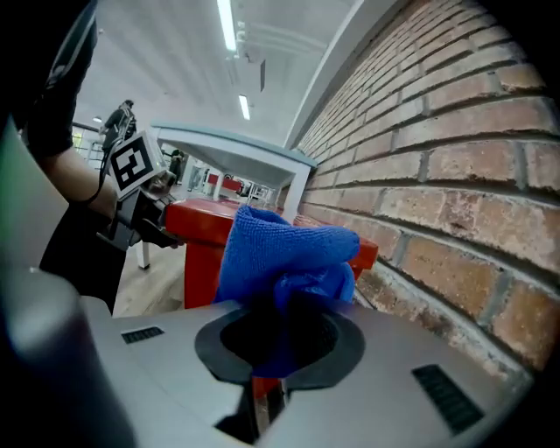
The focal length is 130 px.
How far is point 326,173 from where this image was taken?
427 mm

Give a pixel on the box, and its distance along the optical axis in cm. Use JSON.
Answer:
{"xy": [206, 232], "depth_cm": 9.3}

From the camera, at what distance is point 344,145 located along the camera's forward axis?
1.146 feet

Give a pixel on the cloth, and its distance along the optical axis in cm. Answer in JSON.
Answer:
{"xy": [284, 248], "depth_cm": 8.2}

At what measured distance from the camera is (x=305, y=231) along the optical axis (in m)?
0.085

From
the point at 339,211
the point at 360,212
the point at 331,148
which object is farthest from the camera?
the point at 331,148

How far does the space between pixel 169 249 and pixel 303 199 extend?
3.380 feet

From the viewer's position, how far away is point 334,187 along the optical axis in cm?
35.0

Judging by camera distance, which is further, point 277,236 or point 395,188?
point 395,188

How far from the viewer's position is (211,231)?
94 millimetres

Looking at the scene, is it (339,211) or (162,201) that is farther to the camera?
(339,211)

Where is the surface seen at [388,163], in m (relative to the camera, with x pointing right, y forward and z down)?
(0.184, 0.179, -0.106)

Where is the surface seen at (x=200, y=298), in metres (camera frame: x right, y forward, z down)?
(-0.081, 0.110, 0.075)

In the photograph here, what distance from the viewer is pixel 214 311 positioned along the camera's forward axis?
64 millimetres

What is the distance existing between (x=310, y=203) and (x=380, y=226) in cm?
34.1

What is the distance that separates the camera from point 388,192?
170mm

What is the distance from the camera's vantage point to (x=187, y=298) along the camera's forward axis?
11.1cm

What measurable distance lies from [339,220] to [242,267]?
0.849 ft
